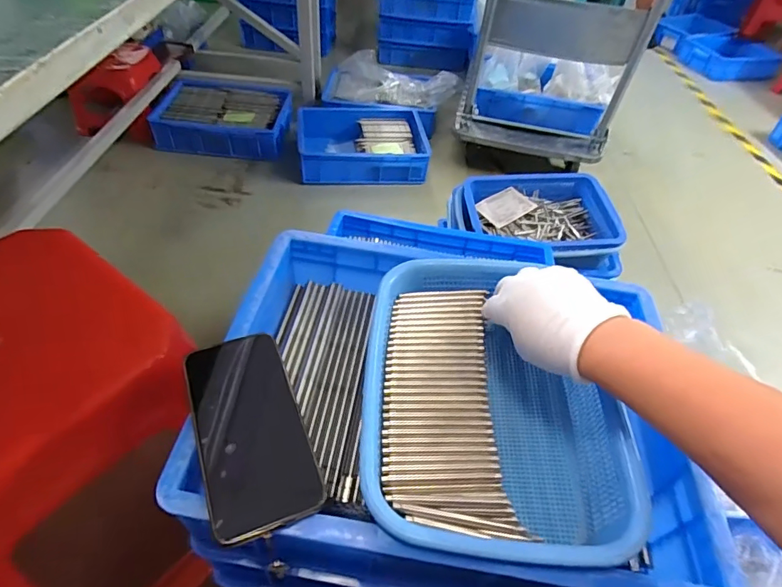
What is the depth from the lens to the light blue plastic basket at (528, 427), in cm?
42.6
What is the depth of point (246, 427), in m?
0.356
